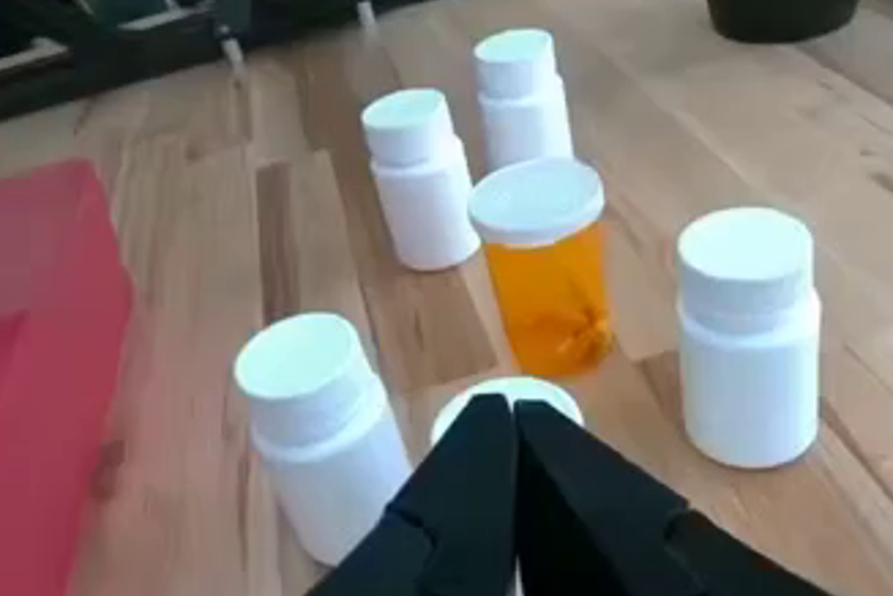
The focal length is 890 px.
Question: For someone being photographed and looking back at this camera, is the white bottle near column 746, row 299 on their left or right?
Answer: left

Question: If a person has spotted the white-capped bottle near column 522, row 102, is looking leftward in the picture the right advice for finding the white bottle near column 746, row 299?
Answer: no

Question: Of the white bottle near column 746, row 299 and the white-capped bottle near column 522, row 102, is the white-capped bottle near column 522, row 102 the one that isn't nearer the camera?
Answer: yes

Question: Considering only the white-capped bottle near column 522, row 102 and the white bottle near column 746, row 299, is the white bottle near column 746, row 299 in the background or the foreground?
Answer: the foreground

